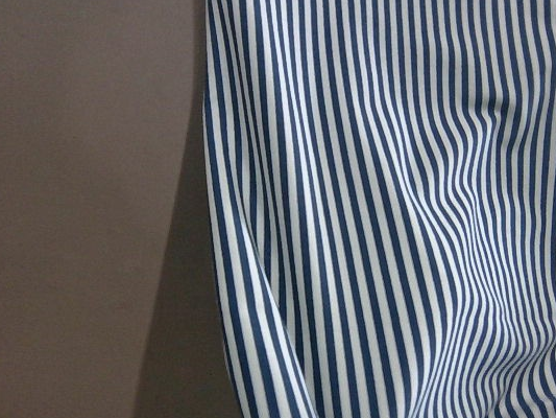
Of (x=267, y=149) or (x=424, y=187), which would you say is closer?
(x=267, y=149)

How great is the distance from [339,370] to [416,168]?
0.10 meters

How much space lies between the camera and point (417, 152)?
22.6 cm

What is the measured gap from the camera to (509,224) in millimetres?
238

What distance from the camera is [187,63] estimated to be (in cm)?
22.6

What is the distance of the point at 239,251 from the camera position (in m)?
0.18

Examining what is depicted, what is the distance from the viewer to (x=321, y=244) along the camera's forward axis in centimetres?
19.5

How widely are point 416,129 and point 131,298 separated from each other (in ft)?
0.50

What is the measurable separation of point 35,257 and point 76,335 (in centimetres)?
3.9

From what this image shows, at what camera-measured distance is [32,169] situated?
0.711 feet

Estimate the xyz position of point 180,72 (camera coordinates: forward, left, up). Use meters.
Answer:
(0.226, 0.044, 0.062)

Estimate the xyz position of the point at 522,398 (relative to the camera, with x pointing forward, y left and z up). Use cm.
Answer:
(22.3, -11.5, -9.0)

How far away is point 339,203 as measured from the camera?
20.5 centimetres

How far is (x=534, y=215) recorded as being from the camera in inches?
9.56

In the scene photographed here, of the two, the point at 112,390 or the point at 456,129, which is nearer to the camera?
the point at 112,390

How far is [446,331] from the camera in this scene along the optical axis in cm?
20.0

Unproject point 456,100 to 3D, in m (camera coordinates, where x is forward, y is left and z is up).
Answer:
(0.237, -0.087, 0.053)

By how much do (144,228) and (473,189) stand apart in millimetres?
156

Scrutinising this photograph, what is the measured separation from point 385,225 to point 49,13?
17.6 cm

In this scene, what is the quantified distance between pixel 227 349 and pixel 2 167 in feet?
0.43

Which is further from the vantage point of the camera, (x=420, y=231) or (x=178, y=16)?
(x=178, y=16)
